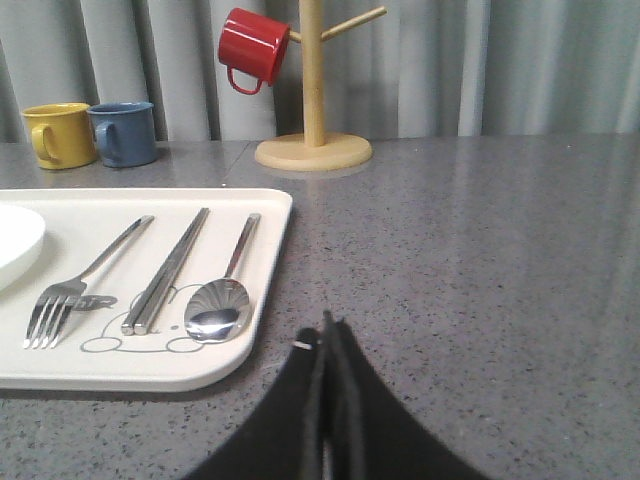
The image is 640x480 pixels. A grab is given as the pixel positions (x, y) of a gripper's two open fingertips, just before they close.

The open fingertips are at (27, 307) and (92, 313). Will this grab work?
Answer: Yes

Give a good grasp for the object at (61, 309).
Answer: [[29, 307], [89, 314]]

